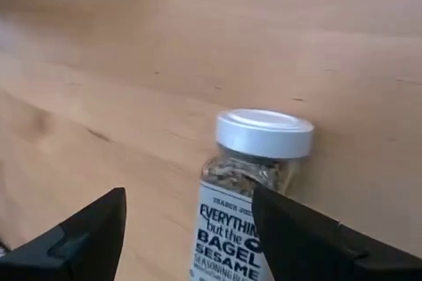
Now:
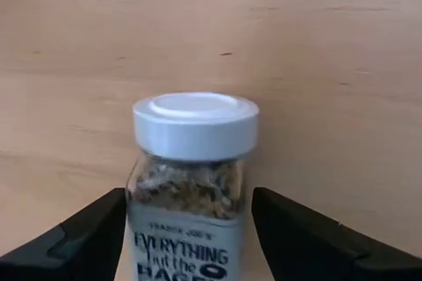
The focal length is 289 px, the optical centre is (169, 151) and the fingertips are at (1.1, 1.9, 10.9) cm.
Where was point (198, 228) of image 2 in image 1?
[248, 209]
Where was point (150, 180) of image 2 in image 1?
[219, 168]
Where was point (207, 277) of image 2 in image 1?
[249, 250]
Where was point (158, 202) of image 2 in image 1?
[222, 185]
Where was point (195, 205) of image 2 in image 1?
[248, 192]
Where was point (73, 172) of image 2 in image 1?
[160, 165]
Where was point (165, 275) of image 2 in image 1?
[217, 242]
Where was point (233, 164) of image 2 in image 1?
[285, 168]
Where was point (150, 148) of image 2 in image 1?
[223, 141]
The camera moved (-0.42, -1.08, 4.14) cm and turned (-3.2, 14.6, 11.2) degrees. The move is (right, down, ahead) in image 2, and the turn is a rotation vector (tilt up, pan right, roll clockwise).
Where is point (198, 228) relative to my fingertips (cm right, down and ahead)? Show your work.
In image 1: (248, 209)
Lens distortion: small
With the camera's turn undone = (248, 209) rotated by (3.2, -14.6, -11.2) degrees = (180, 182)
Disparity in y = 182 - 228 = -46 px
Pixels from centre = 182 - 151 = 31 px
Depth = (focal length * move down - pixels from centre * move ahead) / disparity = (289 * (-1.08) - 31 * 4.14) / (-46) = (-312.12 - 128.34) / (-46) = -440.46 / (-46) = 9.6 cm
Right of the camera = (x - centre x) * depth / focal length = (198 - 169) * 9.6 / 289 = 1.0 cm
Down from the camera = (y - centre y) * depth / focal length = (228 - 151) * 9.6 / 289 = 2.6 cm
From the fingertips = (right, down, depth) - fingertips = (1.0, 2.6, 9.6) - (1.1, 1.9, 10.9) = (-0.1, 0.7, -1.3) cm
Would the fingertips close on that exact spot? yes
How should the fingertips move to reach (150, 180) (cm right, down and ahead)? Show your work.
In image 1: (219, 168)
Lens distortion: small
With the camera's turn undone = (219, 168) rotated by (3.2, -14.6, -11.2) degrees = (146, 149)
Disparity in y = 149 - 180 = -31 px
Pixels from centre = 149 - 151 = -2 px
Depth = (focal length * move down - pixels from centre * move ahead) / disparity = (289 * (-1.08) - (-2) * 4.14) / (-31) = (-312.12 - (-8.28)) / (-31) = -303.84 / (-31) = 9.8 cm
Right of the camera = (x - centre x) * depth / focal length = (150 - 169) * 9.8 / 289 = -0.6 cm
Down from the camera = (y - centre y) * depth / focal length = (180 - 151) * 9.8 / 289 = 1.0 cm
From the fingertips = (right, down, depth) - fingertips = (-0.6, 1.0, 9.8) - (1.1, 1.9, 10.9) = (-1.7, -0.9, -1.1) cm
Would the fingertips close on that exact spot? maybe
